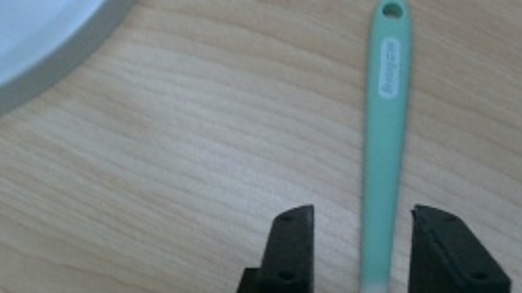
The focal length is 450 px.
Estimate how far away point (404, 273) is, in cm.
15.2
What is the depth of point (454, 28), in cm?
17.4
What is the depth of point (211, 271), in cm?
15.2
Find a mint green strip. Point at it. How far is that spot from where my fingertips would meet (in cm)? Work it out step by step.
Where the fingertips would meet: pixel (361, 240), depth ~ 11.2 cm
Mint green strip: pixel (392, 21), depth ~ 16.6 cm
Ahead = object depth - fingertip depth = 16.6 - 11.2 = 5.4 cm
Right of the fingertips ~ 1.6 cm
Down from the fingertips ~ -7.7 cm
Distance = sqrt(ahead**2 + right**2 + down**2) = sqrt(5.4**2 + 1.6**2 + (-7.7)**2) = 9.5 cm
